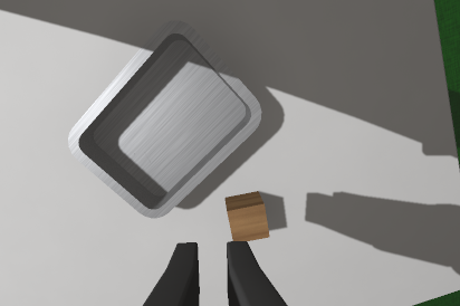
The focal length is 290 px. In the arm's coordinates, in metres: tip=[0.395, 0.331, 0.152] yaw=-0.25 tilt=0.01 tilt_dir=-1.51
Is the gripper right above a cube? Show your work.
Cube: pixel (247, 217)
Spot straight below the gripper: (209, 178)
Gap right in the picture: about 0.026 m
Gap up in the picture: about -0.021 m
Picture right, in the arm's axes = (cos(yaw), sin(yaw)) = (cos(-0.25), sin(-0.25)) = (0.969, -0.247)
Picture up, in the arm's axes = (-sin(yaw), cos(yaw)) = (0.247, 0.969)
Move = gap right * picture right + gap up * picture up = 0.026 * (0.969, -0.247) + (-0.021) * (0.247, 0.969) = (0.020, -0.027) m
Goal = tip + move = (0.395, 0.331) + (0.020, -0.027) = (0.415, 0.304) m
Length of the move = sqrt(0.020^2 + (-0.027)^2) = 0.034 m
Lined up (within 0.02 m)? 0.034 >= 0.02, so no
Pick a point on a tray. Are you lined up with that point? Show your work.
Tray: pixel (165, 121)
Spot straight below the gripper: (209, 178)
Gap right in the picture: about -0.031 m
Gap up in the picture: about 0.046 m
Picture right, in the arm's axes = (cos(yaw), sin(yaw)) = (cos(-0.25), sin(-0.25)) = (0.969, -0.247)
Picture up, in the arm's axes = (-sin(yaw), cos(yaw)) = (0.247, 0.969)
Move = gap right * picture right + gap up * picture up = -0.031 * (0.969, -0.247) + 0.046 * (0.247, 0.969) = (-0.019, 0.052) m
Goal = tip + move = (0.395, 0.331) + (-0.019, 0.052) = (0.376, 0.383) m
Length of the move = sqrt((-0.019)^2 + 0.052^2) = 0.055 m
Lined up (within 0.02 m)? 0.055 >= 0.02, so no
